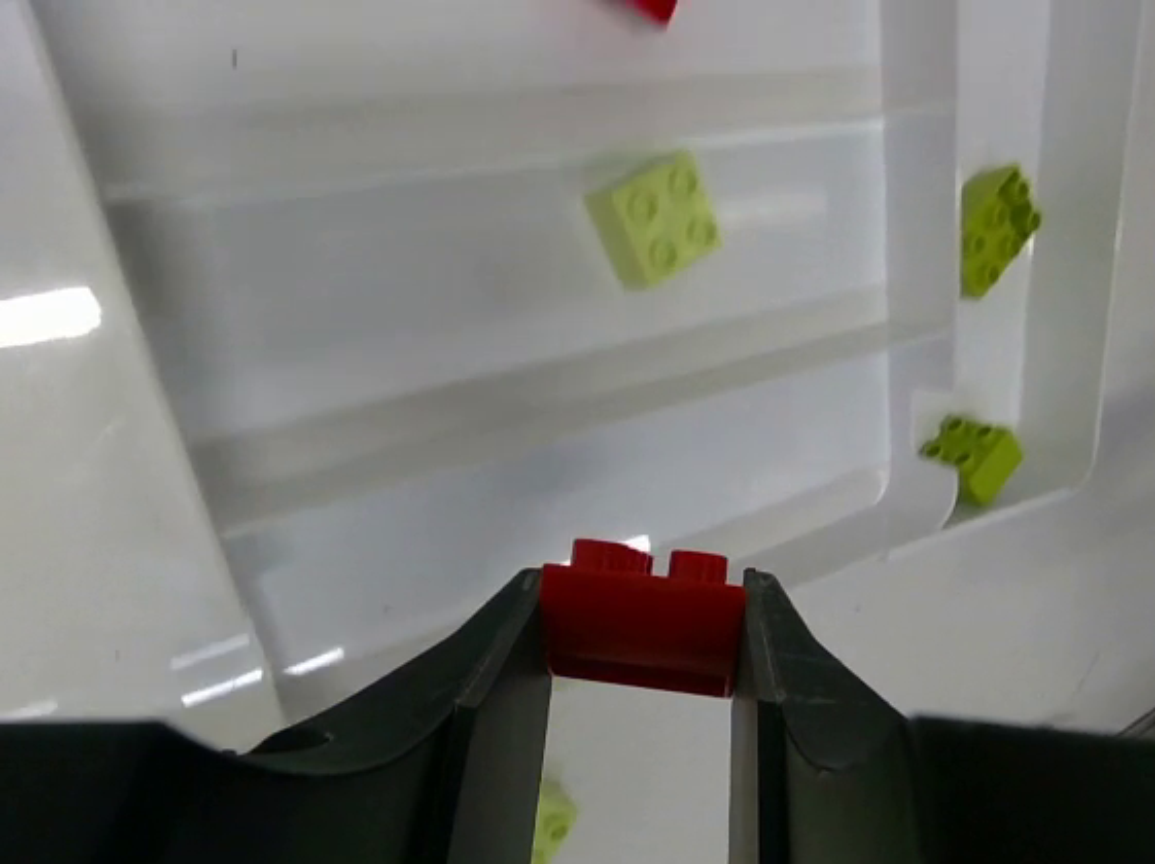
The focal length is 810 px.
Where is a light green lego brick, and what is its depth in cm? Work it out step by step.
Position in the image: (655, 221)
Endpoints: (606, 248), (708, 197)
Size in pixels = √((708 - 606)² + (248 - 197)²) = 114 px
Actual size ≈ 3.6 cm
Depth = focal length × actual size / size in pixels = 810 × 3.6 / 114 = 25.6 cm
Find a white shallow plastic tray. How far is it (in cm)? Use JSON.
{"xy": [423, 389], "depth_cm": 24.5}
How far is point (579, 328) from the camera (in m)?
0.27
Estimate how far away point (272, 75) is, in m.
0.20
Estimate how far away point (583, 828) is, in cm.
32.9
